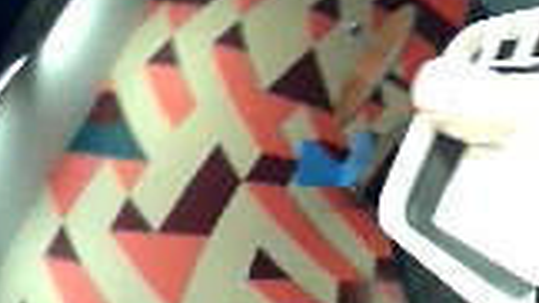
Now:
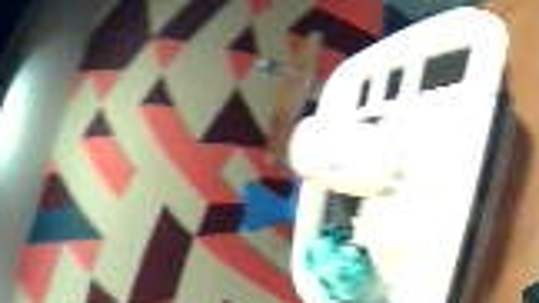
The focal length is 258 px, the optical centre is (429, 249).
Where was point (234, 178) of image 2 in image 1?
[293, 134]
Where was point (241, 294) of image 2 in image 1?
[277, 245]
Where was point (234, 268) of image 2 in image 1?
[276, 218]
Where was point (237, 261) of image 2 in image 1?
[280, 213]
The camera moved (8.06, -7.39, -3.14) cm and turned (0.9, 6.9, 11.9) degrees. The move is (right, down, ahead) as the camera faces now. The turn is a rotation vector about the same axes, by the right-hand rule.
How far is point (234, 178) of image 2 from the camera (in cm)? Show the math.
Same point in image 1: (293, 134)
Lens distortion: too large to triangulate
Depth by eye: about 175.3 cm
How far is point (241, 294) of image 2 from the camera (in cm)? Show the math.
Same point in image 1: (277, 245)
Lens distortion: too large to triangulate
Depth by eye: about 147.8 cm
